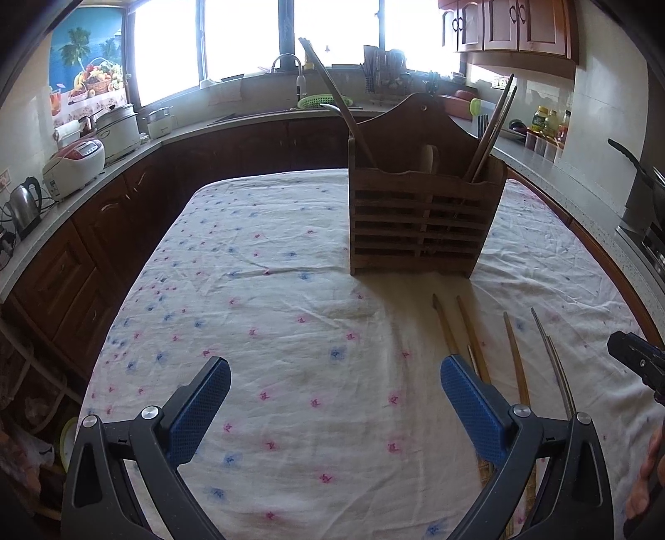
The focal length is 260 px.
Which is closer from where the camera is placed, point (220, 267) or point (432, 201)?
point (432, 201)

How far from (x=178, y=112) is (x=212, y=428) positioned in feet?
6.628

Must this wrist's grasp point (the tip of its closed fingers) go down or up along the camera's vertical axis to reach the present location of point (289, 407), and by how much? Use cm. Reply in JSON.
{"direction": "down", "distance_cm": 5.6}

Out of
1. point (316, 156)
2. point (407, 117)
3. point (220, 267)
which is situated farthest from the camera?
point (316, 156)

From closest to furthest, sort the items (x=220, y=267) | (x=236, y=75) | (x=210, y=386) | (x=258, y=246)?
(x=210, y=386) → (x=220, y=267) → (x=258, y=246) → (x=236, y=75)

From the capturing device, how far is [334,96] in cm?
16.7

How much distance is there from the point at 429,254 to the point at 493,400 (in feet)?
0.660

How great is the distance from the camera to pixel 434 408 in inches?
6.56

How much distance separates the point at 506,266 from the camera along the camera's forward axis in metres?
0.280

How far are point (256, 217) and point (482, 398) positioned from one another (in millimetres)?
366

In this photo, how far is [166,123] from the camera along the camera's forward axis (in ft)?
3.561

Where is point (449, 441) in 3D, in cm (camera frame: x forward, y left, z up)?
(14.6, -8.1, -11.4)

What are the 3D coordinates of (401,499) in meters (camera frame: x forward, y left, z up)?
(0.120, -0.043, -0.141)

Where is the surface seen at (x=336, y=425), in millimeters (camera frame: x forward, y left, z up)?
(162, 0, -100)

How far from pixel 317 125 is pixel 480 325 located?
116.1cm

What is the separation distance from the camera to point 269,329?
0.221m

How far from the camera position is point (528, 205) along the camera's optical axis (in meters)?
0.424

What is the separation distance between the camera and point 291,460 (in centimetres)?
14.2

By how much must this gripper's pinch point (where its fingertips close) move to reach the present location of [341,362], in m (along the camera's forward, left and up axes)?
(0.068, -0.004, -0.027)

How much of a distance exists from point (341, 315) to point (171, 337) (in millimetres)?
170

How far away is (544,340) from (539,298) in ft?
0.212

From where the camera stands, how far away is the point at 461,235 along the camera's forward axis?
23.1 centimetres

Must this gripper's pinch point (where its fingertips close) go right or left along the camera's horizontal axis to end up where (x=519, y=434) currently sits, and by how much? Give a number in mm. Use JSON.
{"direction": "right", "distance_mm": 53}

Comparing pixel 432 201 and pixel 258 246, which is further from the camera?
pixel 258 246

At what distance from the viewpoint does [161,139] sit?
1.019 metres

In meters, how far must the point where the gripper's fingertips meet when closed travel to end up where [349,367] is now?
0.073

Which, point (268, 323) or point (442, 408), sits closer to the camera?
point (442, 408)
